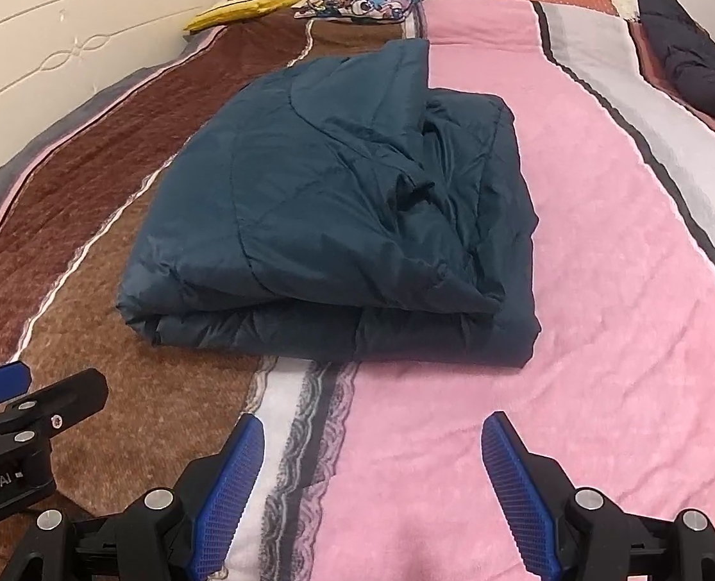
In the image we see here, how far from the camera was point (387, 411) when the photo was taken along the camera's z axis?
0.242 m

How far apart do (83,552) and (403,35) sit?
1.243 metres

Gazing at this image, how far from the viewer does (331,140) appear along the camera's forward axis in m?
0.238

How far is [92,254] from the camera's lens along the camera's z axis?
385mm

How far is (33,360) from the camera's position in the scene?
288 mm

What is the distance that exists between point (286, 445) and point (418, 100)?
0.245 m

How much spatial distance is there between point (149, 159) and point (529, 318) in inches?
22.78

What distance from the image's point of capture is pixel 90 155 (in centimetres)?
57.5

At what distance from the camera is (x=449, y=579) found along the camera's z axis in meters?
0.172

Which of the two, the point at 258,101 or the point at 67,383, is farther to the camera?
the point at 258,101

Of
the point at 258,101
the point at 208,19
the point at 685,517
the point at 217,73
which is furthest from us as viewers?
the point at 208,19

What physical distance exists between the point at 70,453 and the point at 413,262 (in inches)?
11.22

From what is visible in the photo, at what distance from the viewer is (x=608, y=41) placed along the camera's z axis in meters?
0.888

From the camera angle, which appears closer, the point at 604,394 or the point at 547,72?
the point at 604,394

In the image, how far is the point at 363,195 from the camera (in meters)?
0.223

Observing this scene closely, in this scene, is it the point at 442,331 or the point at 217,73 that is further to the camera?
the point at 217,73

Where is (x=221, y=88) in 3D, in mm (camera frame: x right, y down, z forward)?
(-314, -473, 799)

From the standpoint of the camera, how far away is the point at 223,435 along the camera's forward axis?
0.788 ft

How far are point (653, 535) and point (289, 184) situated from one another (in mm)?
228

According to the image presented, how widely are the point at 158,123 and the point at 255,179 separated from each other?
0.597 meters

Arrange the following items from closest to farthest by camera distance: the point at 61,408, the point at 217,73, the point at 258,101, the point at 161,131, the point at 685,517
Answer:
1. the point at 685,517
2. the point at 61,408
3. the point at 258,101
4. the point at 161,131
5. the point at 217,73

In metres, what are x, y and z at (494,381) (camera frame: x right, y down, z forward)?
(0.090, 0.059, 0.244)

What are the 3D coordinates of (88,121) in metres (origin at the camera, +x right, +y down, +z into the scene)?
(-0.582, -0.381, 0.663)
